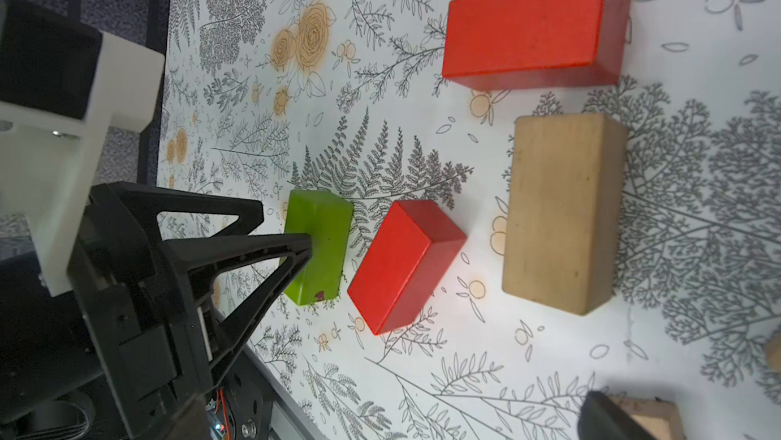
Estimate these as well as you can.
(1) sideways + vertical offset from gripper axis to the red block at (532,34)
Solution: 48 millimetres to the right, 76 millimetres up.
(2) Along the approach axis only, how far from the fingertips to the red block at (532,34)?
Solution: About 77 millimetres.
(3) what sideways move puts the gripper in line with the green block at (321,213)?
Solution: 41 millimetres to the left.
(4) Does the tan block at (570,149) appear on the left or right relative to the tool tip?
Solution: Right.
(5) How far back from the lens is the tan block at (570,149)?
Solution: About 121 millimetres.
(6) How much more forward travel do the fingers need to be level with the green block at (321,213)?
Solution: About 130 millimetres.
